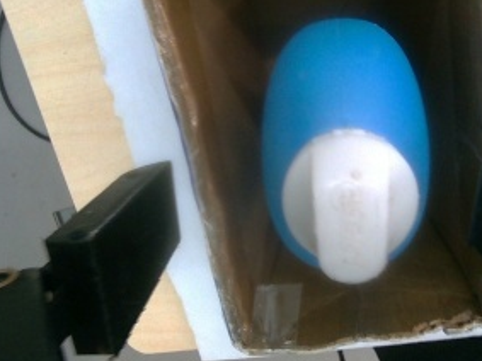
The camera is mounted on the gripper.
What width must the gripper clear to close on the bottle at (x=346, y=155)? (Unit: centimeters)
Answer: 5.1cm
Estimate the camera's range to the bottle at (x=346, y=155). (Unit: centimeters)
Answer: 8.4cm
